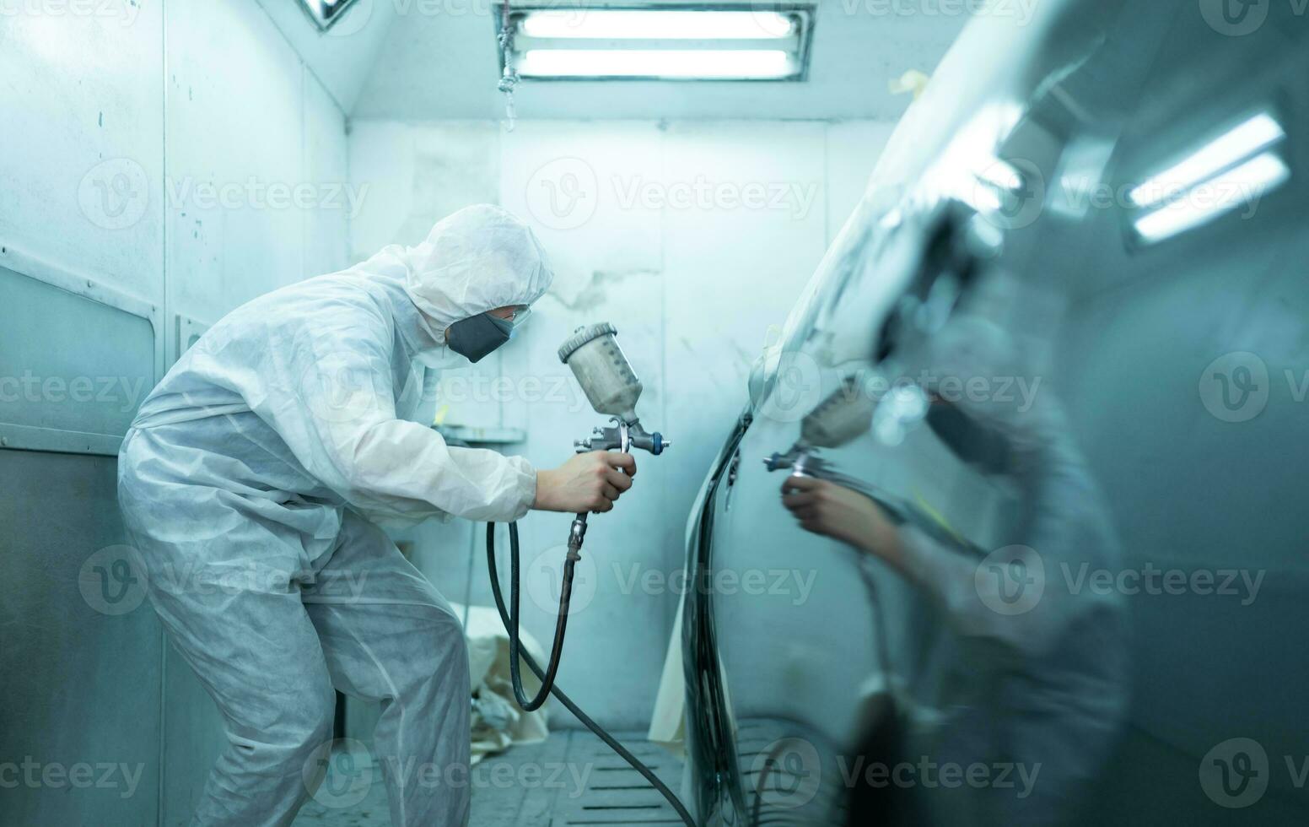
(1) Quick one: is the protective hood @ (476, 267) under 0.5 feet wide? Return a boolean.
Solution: False
